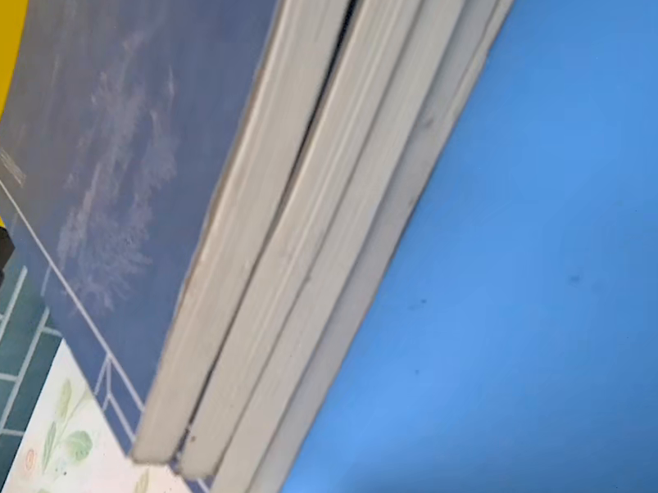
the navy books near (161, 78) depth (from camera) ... 11.0 cm
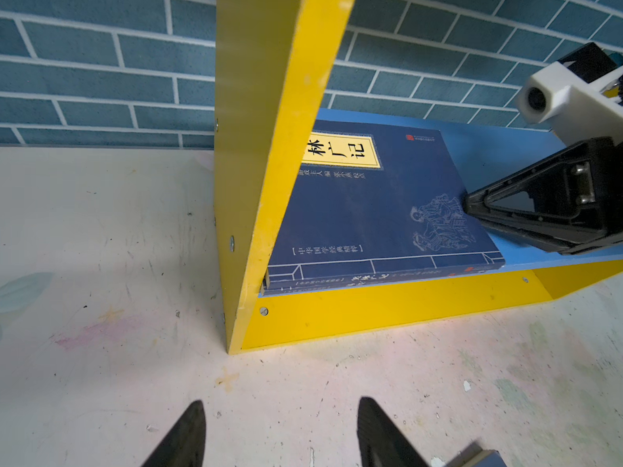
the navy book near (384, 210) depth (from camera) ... 20.3 cm
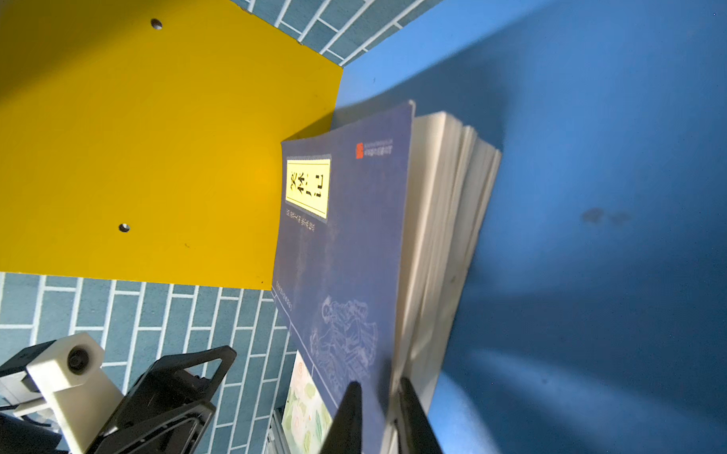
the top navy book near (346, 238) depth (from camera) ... 12.1 cm
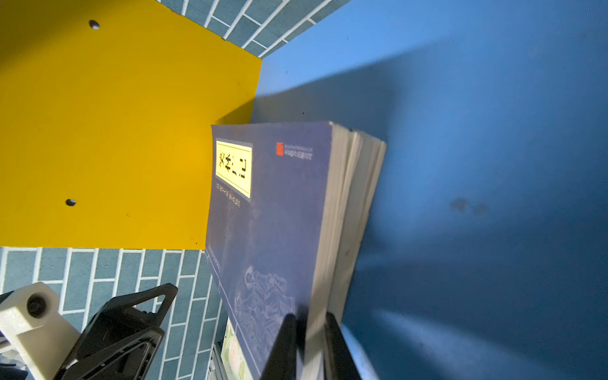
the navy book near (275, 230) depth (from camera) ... 10.8 cm
